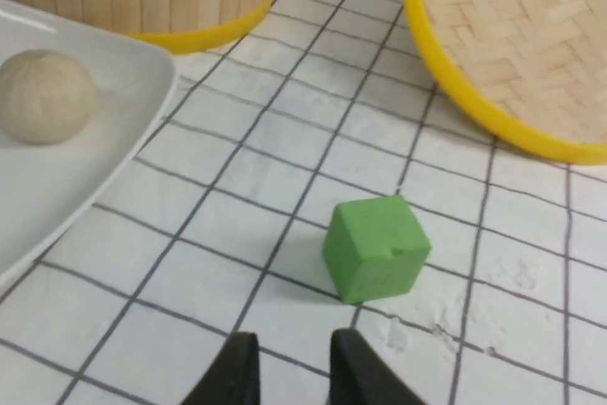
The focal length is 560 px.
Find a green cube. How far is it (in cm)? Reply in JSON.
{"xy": [376, 246], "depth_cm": 24.4}
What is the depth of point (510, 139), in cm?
35.1
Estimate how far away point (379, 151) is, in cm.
34.4
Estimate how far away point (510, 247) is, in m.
0.30
